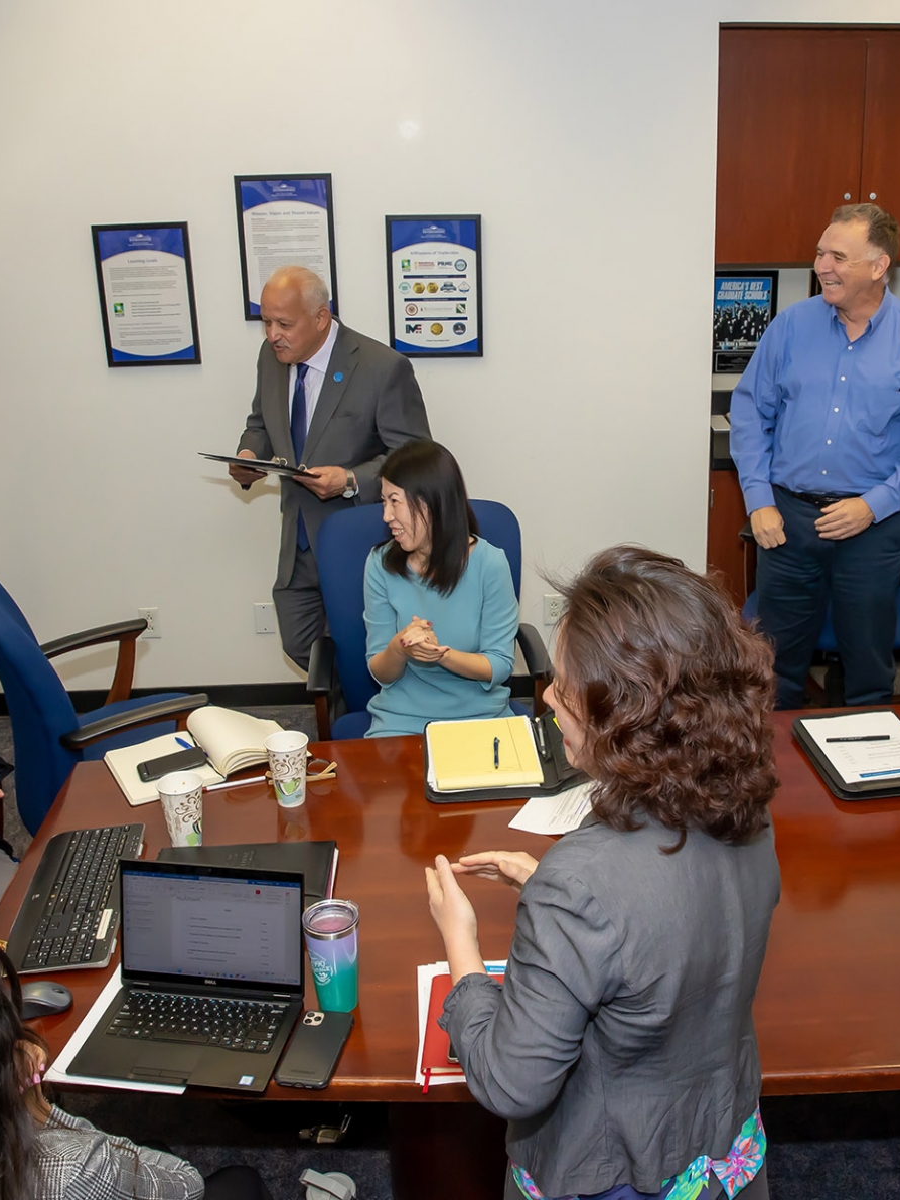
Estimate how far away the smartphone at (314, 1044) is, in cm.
151.3
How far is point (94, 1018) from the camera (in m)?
1.519
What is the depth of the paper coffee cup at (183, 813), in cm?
194.6
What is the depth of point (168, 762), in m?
2.254
